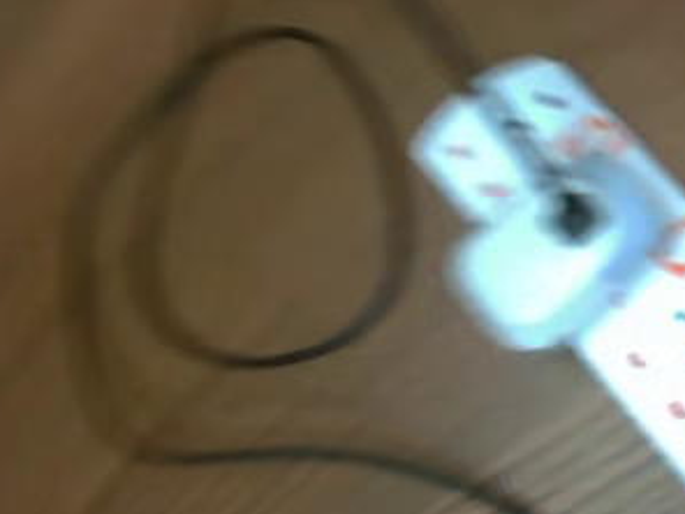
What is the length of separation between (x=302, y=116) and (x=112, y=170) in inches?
4.73

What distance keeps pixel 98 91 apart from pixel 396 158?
0.193m

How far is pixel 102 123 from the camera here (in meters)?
0.432

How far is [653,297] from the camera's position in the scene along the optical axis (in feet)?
0.815

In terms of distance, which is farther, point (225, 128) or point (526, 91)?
point (225, 128)

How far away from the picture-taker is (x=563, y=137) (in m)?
0.280

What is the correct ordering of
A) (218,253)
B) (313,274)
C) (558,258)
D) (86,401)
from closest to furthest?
(558,258) < (313,274) < (218,253) < (86,401)

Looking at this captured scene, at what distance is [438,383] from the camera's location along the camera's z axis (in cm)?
31.4

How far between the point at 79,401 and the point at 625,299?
0.962 feet

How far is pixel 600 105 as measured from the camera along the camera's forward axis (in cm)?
29.8

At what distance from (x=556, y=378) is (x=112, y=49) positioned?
11.97 inches

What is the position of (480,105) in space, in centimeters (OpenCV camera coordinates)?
(5.5, -5.9, 29.5)

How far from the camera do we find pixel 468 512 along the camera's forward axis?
0.298m

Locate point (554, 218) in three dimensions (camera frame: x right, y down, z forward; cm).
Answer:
(6.9, -1.2, 24.1)

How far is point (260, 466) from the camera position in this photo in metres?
0.350

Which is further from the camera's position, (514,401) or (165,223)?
(165,223)

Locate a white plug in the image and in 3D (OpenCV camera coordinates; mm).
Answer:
(528, 281), at (62, 8, 245)

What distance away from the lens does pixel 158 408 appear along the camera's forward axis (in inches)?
15.13
